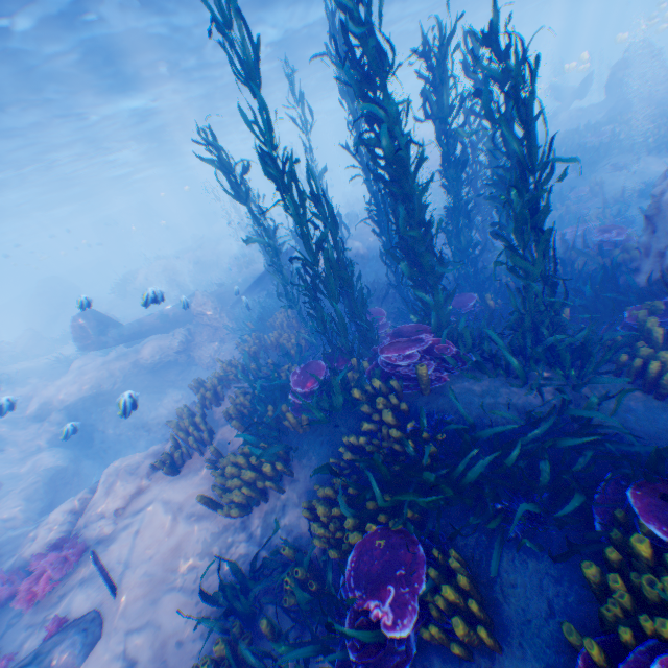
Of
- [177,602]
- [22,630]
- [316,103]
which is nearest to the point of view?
[177,602]

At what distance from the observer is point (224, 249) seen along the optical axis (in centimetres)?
4331

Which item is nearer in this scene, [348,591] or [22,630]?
[348,591]

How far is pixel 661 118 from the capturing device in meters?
15.4

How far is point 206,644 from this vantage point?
5.01 meters

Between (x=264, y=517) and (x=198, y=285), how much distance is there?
2457 cm

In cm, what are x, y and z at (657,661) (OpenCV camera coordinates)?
(242, 245, 250)

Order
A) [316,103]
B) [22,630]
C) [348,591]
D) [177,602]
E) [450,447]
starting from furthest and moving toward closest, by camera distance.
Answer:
[316,103] → [22,630] → [177,602] → [450,447] → [348,591]

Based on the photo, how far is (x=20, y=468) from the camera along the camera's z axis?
1416cm

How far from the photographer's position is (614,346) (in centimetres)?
529

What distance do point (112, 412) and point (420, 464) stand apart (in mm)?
18444

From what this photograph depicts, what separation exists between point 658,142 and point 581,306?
15.5 m

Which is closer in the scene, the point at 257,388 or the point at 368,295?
the point at 257,388

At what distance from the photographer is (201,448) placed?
8.30m

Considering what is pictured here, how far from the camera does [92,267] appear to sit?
5069cm

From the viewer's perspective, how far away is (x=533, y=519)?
13.5ft

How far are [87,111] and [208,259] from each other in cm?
2051

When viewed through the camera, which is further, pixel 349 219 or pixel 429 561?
pixel 349 219

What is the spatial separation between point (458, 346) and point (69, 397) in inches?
728

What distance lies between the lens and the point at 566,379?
5484 mm

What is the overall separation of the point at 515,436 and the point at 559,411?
718 mm

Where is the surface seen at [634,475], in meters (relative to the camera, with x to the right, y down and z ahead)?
(3.20, 1.51, 3.57)

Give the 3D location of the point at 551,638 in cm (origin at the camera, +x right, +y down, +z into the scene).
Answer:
(218, 304, 334)
